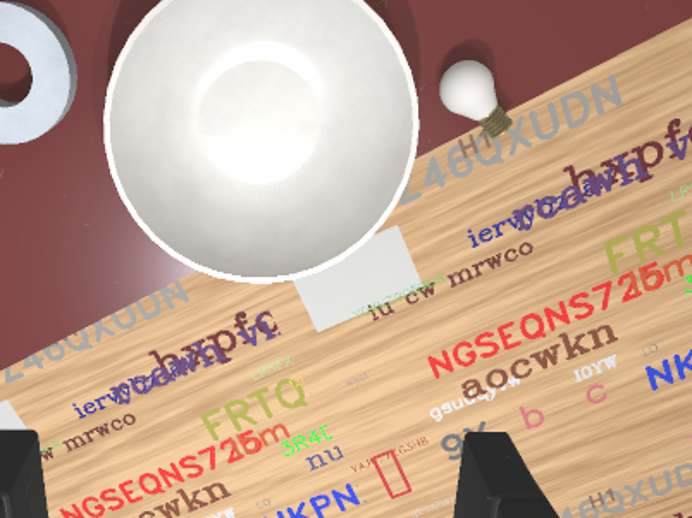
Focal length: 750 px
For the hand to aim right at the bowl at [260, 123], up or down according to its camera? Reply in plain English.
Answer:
That's a move up.
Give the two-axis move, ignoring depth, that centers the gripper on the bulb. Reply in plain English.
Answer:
11.3cm right and 4.1cm up should do it.
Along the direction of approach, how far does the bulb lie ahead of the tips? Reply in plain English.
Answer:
Still 26.7cm.
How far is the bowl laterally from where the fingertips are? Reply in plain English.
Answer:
Probably 0.5cm right.
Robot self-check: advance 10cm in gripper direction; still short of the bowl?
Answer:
Yep
